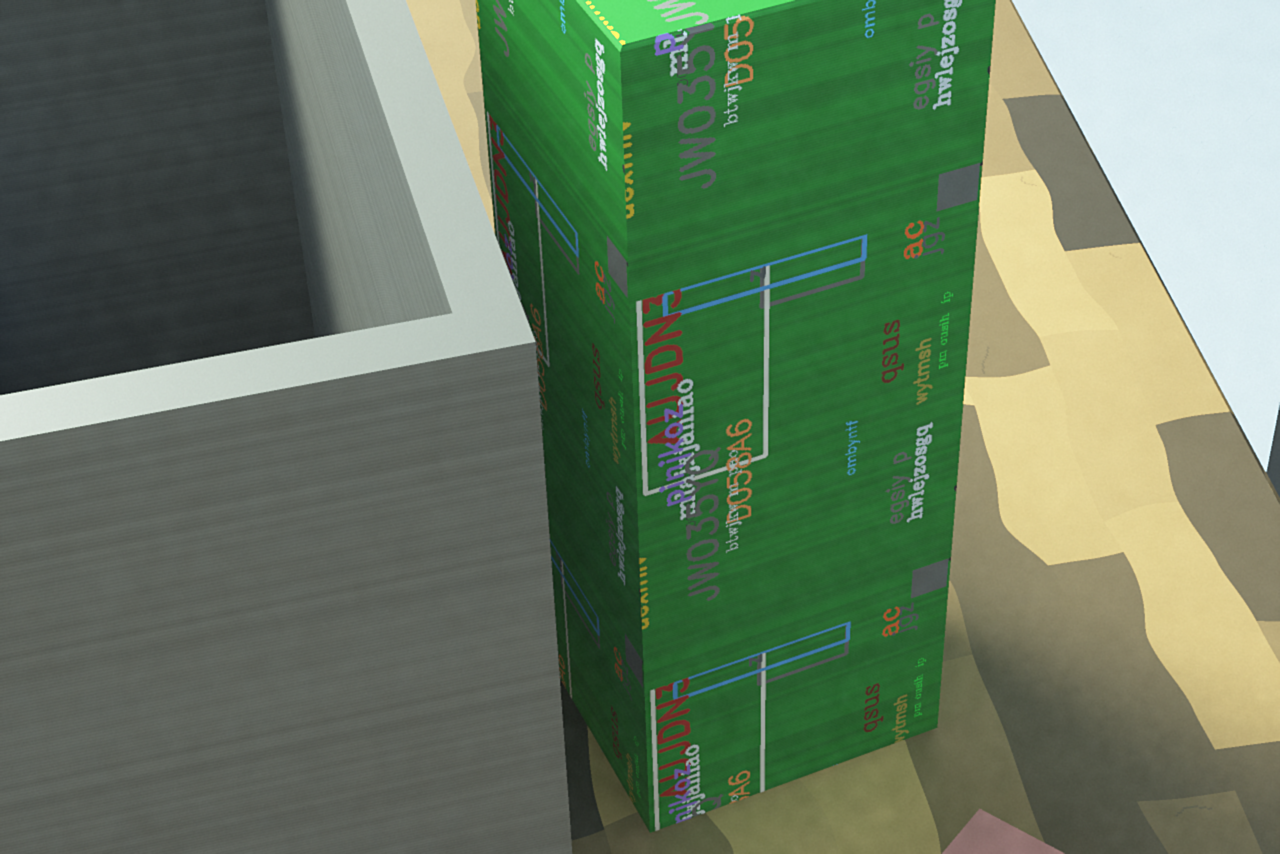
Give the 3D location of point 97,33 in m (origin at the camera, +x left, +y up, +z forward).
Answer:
(0.136, 0.098, 0.583)

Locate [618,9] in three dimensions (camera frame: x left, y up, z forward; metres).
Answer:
(0.004, 0.072, 0.402)

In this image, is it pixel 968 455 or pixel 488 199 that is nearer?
pixel 968 455

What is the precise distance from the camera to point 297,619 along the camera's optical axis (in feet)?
1.070

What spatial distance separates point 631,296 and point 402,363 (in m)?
0.128

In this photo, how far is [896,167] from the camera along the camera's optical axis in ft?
1.427

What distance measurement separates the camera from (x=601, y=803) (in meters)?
0.532

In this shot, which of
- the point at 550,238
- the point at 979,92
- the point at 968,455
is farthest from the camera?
the point at 968,455

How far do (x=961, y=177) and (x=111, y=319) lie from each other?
0.283 metres

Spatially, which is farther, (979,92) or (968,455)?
(968,455)

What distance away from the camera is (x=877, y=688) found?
52.7 cm

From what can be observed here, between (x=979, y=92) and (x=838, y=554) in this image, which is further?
(x=838, y=554)

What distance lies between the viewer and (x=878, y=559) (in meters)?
0.500

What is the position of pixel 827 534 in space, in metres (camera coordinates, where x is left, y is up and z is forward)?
(-0.039, -0.023, 0.489)

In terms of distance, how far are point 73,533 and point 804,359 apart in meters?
0.185

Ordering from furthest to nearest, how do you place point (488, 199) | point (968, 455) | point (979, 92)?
point (488, 199) > point (968, 455) > point (979, 92)

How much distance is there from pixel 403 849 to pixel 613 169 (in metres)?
0.127

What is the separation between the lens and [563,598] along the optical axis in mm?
536

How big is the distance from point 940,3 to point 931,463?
111 millimetres

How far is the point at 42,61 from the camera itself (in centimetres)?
58.4

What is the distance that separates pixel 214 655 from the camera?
12.85 inches

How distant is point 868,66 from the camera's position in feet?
1.370

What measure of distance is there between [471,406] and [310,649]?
0.047 m
